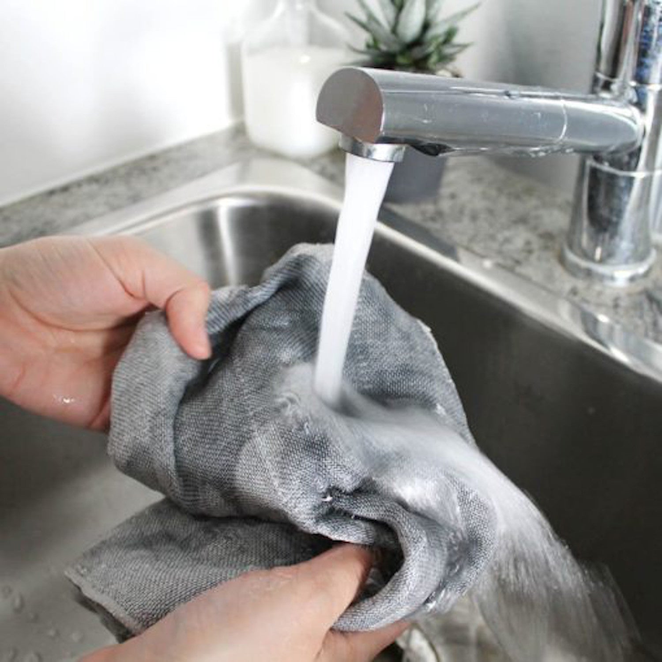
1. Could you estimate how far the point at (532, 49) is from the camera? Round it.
95 cm
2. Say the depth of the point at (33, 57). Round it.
94 cm
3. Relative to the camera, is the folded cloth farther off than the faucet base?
No
